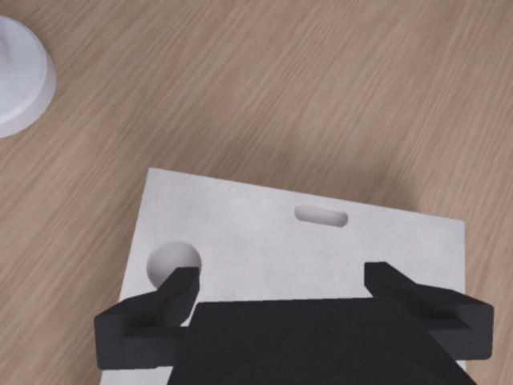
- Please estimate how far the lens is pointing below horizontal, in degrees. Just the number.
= 74
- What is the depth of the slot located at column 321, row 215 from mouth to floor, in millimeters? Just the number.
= 5
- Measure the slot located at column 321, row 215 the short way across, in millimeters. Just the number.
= 11
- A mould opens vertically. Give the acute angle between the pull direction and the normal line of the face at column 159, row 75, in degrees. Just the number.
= 0
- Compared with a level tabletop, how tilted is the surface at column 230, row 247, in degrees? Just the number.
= 0
